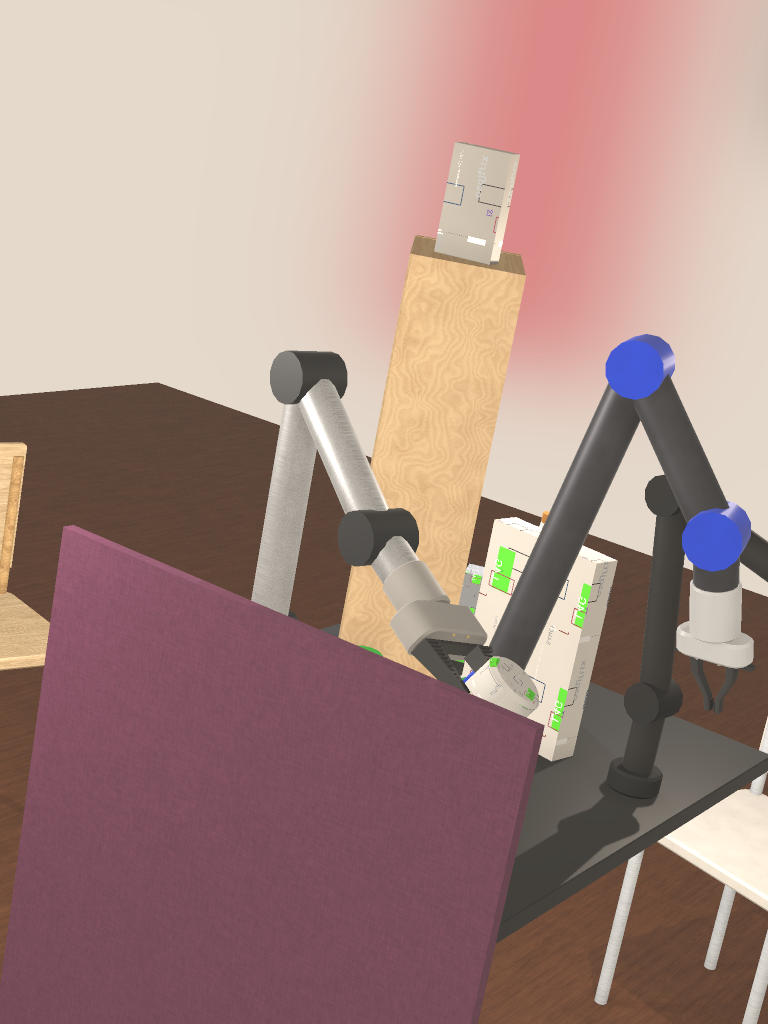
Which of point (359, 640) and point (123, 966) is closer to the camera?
point (123, 966)

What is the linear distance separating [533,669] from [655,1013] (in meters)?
1.504

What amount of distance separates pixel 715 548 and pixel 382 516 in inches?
17.42

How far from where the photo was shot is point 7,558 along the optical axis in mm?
4269

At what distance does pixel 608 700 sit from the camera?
9.684 feet

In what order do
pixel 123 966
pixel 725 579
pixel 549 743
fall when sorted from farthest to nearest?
1. pixel 549 743
2. pixel 123 966
3. pixel 725 579

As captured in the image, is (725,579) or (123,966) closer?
(725,579)

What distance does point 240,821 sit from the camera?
2291 millimetres

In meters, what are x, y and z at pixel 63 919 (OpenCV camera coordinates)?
(-0.472, 0.601, 2.514)

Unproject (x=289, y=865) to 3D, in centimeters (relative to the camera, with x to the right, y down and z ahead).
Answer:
(-12.5, 46.7, 225.1)

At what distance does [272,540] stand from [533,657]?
1.557 feet

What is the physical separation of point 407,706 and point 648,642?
0.562 metres

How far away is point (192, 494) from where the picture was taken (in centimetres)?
713.4

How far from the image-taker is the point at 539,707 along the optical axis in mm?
2655

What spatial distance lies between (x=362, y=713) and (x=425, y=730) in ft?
0.313

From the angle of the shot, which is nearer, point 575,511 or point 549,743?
point 575,511

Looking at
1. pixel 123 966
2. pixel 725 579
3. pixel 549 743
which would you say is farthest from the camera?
pixel 549 743

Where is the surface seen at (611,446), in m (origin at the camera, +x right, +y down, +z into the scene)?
(0.310, -0.089, 2.321)

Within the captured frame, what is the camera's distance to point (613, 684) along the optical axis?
5.842 metres

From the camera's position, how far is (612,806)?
252.6 centimetres

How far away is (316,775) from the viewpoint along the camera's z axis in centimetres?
220.7

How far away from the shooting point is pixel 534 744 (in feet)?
6.616

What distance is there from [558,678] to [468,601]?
1.249 feet
